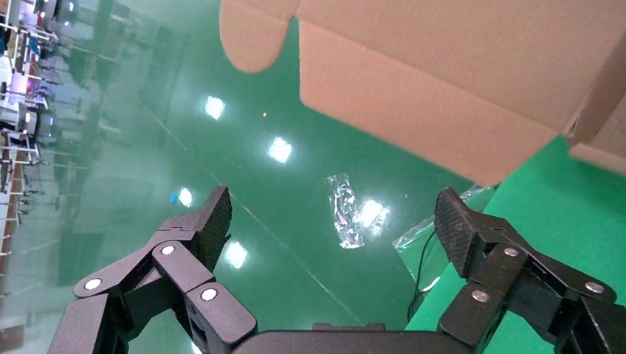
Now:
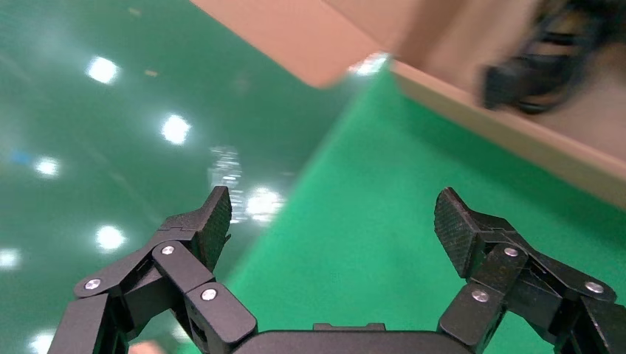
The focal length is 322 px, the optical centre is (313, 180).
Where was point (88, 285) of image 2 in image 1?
on the gripper
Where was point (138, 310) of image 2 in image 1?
on the gripper
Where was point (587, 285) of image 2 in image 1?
on the gripper
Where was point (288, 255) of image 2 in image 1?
hidden
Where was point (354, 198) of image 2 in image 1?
hidden
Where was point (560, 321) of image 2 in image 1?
on the gripper
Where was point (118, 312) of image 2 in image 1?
on the gripper
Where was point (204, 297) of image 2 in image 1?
on the gripper
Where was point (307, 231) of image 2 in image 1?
hidden
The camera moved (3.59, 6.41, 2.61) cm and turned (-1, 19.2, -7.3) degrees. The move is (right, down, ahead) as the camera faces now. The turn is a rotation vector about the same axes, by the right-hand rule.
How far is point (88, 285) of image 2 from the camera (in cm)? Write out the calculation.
Match in image 1: it moves with the camera, so can't triangulate
Depth ~ 9.1 cm
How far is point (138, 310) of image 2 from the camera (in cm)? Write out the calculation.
Match in image 1: it moves with the camera, so can't triangulate
Depth ~ 9.7 cm
